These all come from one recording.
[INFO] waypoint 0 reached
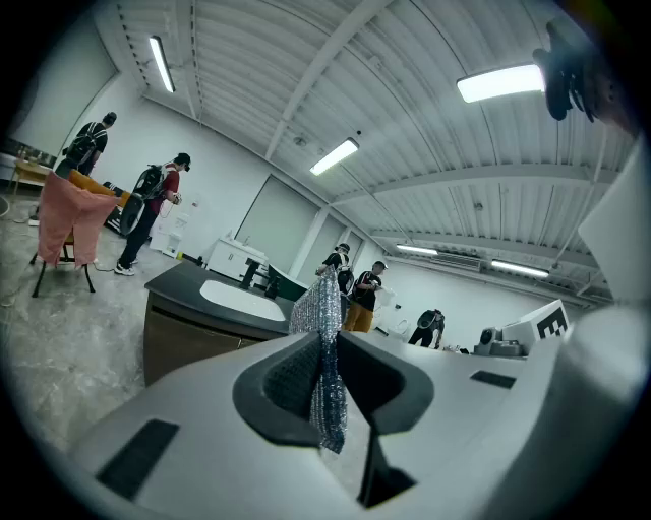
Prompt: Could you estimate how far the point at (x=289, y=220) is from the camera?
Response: 364cm

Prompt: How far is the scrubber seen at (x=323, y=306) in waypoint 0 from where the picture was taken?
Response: 11cm

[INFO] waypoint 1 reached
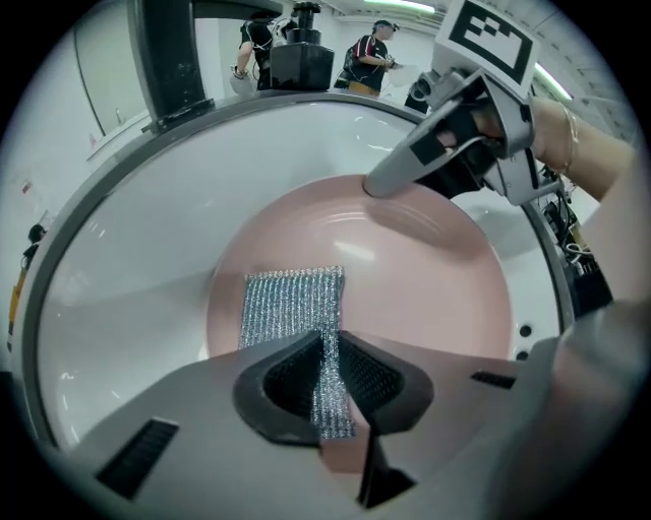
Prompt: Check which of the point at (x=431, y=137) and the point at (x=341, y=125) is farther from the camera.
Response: the point at (x=341, y=125)

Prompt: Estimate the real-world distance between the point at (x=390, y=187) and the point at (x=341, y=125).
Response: 16cm

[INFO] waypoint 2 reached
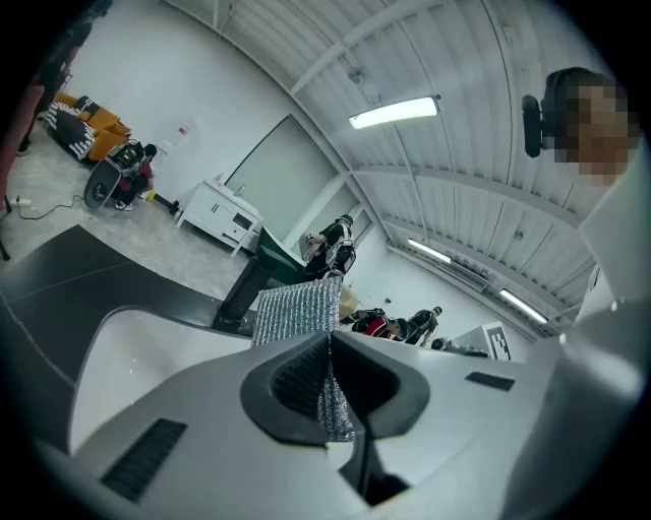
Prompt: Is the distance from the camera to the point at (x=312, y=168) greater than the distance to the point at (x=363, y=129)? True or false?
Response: true

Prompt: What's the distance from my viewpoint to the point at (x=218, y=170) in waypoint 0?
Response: 255cm

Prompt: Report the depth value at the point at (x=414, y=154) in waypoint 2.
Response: 176cm

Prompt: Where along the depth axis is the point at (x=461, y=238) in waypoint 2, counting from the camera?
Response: 242cm

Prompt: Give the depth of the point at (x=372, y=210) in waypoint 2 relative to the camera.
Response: 392cm

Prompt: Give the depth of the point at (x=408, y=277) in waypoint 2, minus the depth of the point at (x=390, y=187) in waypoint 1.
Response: 408cm

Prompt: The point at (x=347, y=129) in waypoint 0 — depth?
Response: 169cm

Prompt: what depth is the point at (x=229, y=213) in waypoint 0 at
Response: 287cm

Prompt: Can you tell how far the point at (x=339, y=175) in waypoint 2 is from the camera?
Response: 309cm

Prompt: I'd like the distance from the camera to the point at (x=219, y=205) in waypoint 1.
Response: 12cm

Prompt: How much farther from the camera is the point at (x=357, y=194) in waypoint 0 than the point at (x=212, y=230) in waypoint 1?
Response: 290cm

